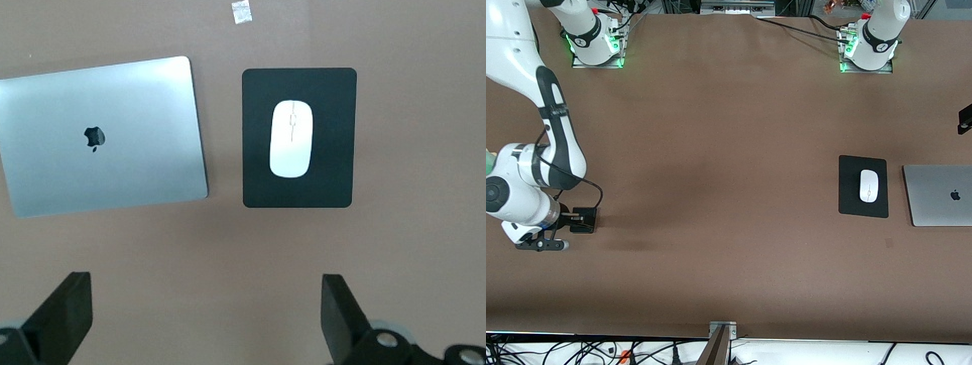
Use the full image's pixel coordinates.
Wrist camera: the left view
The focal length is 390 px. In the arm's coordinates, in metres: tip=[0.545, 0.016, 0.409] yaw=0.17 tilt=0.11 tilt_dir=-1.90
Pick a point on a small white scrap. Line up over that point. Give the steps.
Small white scrap: at (242, 10)
Spot straight below the gripper: (240, 125)
Error right in the image ≈ 0.005 m
Error up in the image ≈ 0.161 m
Image right, in the arm's axes = (cos(yaw), sin(yaw)) = (cos(0.17), sin(0.17)) = (0.986, 0.169)
Image up, in the arm's axes = (-sin(yaw), cos(yaw)) = (-0.169, 0.986)
Move = error right × image right + error up × image up = 0.005 × (0.986, 0.169) + 0.161 × (-0.169, 0.986) = (-0.022, 0.160) m
Target = tip + move = (0.545, 0.016) + (-0.022, 0.160) = (0.523, 0.176) m
Length of the move = √((-0.022)² + 0.160²) = 0.162 m
Lined up before the move (within 0.02 m)? 0.162 ≥ 0.02, so no
